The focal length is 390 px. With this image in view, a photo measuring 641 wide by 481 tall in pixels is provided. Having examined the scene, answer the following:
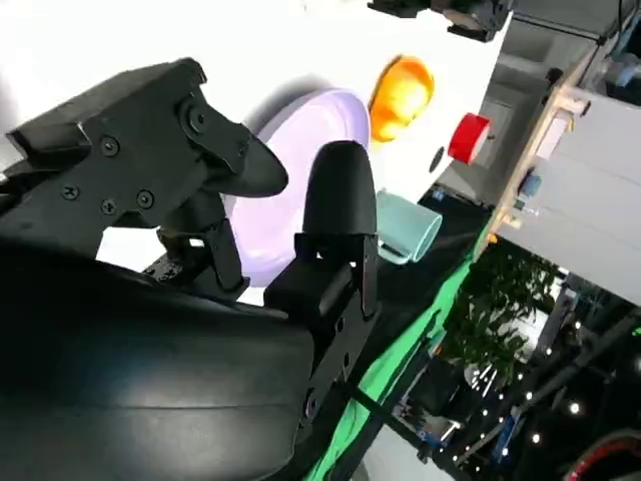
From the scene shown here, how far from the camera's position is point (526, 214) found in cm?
248.2

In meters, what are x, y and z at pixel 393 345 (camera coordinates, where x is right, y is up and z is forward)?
(0.175, -0.245, 0.953)

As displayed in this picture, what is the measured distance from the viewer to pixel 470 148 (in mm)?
775

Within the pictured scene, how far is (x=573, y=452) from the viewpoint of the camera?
4708mm

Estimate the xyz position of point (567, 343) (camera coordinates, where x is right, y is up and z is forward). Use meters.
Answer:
(3.122, -1.254, 4.926)

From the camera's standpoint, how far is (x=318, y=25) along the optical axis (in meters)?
0.295

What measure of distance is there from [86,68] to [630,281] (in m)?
3.010

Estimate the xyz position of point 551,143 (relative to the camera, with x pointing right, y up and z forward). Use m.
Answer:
(1.209, 0.529, 2.042)

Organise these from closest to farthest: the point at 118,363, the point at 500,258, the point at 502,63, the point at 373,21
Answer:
the point at 118,363, the point at 373,21, the point at 502,63, the point at 500,258

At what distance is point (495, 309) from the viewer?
418.6cm

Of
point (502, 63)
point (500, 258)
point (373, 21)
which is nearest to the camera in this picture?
point (373, 21)

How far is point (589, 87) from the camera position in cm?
218.8

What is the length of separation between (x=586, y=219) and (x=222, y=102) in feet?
8.552

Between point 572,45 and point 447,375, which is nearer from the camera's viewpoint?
point 572,45

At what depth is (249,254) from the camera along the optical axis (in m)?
0.360

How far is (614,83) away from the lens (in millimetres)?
2215

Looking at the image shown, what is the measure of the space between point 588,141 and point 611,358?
12.966 ft

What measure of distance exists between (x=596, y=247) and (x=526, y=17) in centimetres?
144.9

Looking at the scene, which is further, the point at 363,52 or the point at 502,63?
the point at 502,63

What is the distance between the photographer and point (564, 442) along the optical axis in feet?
15.585

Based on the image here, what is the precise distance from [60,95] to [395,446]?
177.7cm

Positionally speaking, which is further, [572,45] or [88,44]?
[572,45]

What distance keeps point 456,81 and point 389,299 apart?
1.873 feet
